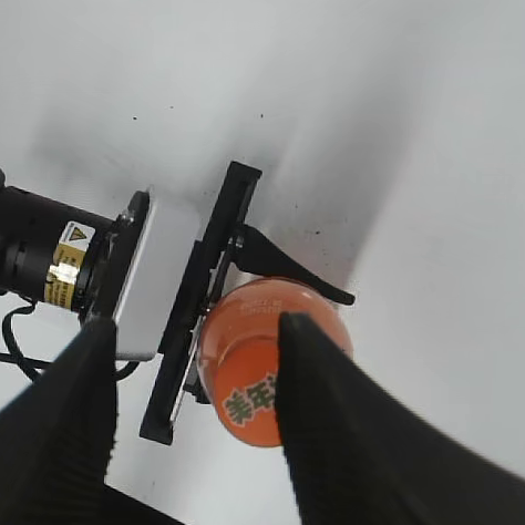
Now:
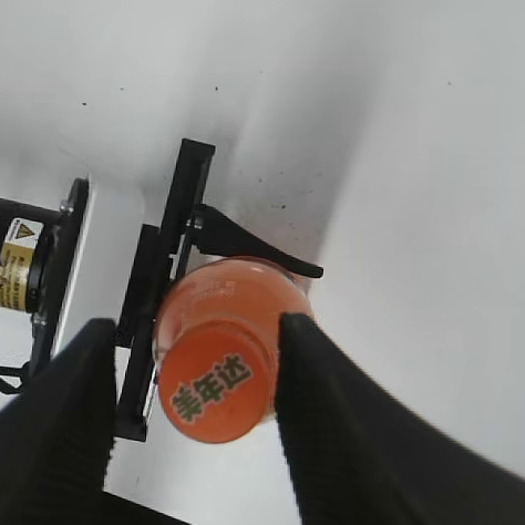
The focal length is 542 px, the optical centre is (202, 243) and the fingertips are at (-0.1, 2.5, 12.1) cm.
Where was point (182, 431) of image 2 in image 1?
[232, 432]
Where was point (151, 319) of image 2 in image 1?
[189, 328]
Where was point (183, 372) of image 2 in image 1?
[235, 379]
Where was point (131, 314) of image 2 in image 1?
[174, 322]
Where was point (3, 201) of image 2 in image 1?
[58, 203]
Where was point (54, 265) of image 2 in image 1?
[109, 269]
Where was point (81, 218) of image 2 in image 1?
[140, 228]
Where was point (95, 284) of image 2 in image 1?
[147, 290]
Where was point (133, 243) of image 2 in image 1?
[185, 256]
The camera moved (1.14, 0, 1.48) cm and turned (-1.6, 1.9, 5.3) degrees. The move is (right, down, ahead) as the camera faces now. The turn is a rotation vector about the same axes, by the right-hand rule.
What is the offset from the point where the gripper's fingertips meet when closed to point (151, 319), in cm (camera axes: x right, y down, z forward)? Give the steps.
Same point in image 1: (189, 328)
Lens distortion: small
Corrected for the turn = (189, 328) rotated by (1.6, -1.9, -5.3) degrees = (178, 314)
Disparity in x = 178 - 151 = 27 px
Pixels from centre = 178 - 202 = -24 px
Depth = (focal length * move right - pixels from centre * move ahead) / disparity = (542 * 1.14 - (-24) * 1.48) / 27 = (617.88 - (-35.52)) / 27 = 653.4 / 27 = 24.2 cm
Right of the camera = (x - centre x) * depth / focal length = (151 - 202) * 24.2 / 542 = -2.3 cm
Down from the camera = (y - centre y) * depth / focal length = (319 - 243) * 24.2 / 542 = 3.4 cm
From the fingertips = (right, down, depth) - fingertips = (-2.3, 3.4, 24.2) - (-0.1, 2.5, 12.1) = (-2.2, 0.9, 12.1) cm
Is that point where the fingertips would close? no
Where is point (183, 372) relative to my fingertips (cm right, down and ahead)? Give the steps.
Same point in image 1: (235, 379)
Lens distortion: small
Corrected for the turn = (235, 379) rotated by (1.6, -1.9, -5.3) degrees = (228, 360)
Disparity in x = 228 - 183 = 45 px
Pixels from centre = 228 - 202 = 26 px
Depth = (focal length * move right - pixels from centre * move ahead) / disparity = (542 * 1.14 - 26 * 1.48) / 45 = (617.88 - 38.48) / 45 = 579.4 / 45 = 12.9 cm
Right of the camera = (x - centre x) * depth / focal length = (183 - 202) * 12.9 / 542 = -0.5 cm
Down from the camera = (y - centre y) * depth / focal length = (372 - 243) * 12.9 / 542 = 3.1 cm
From the fingertips = (right, down, depth) - fingertips = (-0.5, 3.1, 12.9) - (-0.1, 2.5, 12.1) = (-0.4, 0.6, 0.8) cm
Is that point where the fingertips would close? maybe
